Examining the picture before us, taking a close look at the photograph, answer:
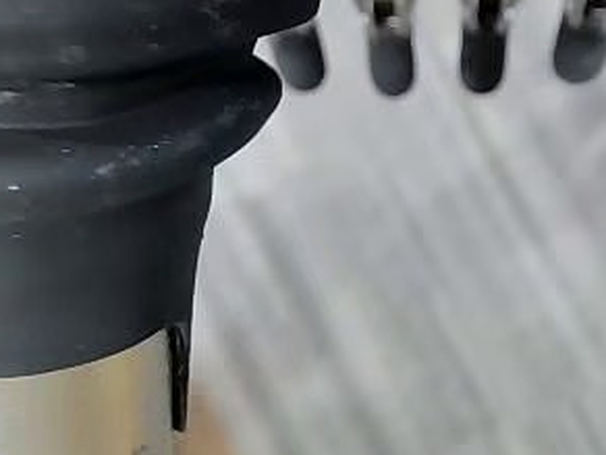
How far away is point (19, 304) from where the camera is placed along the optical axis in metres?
0.061

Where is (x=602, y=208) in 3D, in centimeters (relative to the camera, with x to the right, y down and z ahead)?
(27.2, -1.4, 53.4)

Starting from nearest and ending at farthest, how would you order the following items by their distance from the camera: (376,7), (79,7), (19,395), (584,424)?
(79,7)
(19,395)
(376,7)
(584,424)

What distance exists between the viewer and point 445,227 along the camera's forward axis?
1.999ft

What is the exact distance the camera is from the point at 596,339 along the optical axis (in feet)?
1.838

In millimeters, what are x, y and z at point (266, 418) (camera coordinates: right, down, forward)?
(-36, 219, 757)

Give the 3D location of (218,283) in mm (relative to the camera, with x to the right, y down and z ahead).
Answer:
(-91, 65, 752)

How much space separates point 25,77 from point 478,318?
1.979 feet

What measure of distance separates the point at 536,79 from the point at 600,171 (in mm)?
102

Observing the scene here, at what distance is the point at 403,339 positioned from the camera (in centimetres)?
65.4

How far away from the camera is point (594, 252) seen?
0.545 metres

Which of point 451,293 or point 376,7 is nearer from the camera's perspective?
point 376,7

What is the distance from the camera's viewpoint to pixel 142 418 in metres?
0.073

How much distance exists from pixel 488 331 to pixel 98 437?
1.909 ft

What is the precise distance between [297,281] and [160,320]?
0.631 meters

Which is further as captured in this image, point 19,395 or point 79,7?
point 19,395

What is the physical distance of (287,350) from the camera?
28.54 inches

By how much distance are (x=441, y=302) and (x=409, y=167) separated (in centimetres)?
14.0

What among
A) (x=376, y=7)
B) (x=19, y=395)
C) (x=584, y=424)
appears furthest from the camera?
(x=584, y=424)

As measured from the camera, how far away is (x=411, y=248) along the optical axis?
630mm

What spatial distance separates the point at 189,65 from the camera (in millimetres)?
57

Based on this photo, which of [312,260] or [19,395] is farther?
[312,260]
